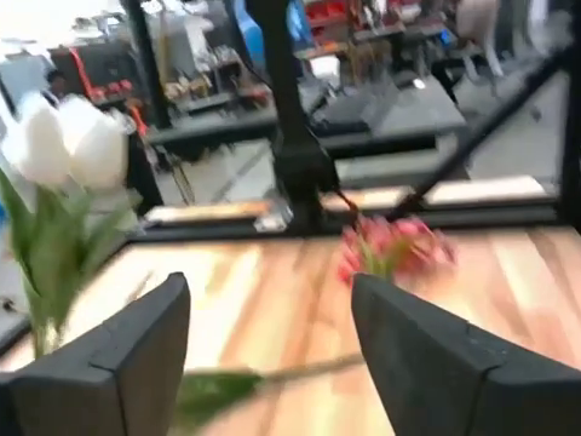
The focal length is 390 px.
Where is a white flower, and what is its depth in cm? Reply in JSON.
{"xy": [35, 153], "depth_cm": 20.0}
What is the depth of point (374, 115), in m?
0.93
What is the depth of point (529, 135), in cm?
297.9
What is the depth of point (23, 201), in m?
0.22
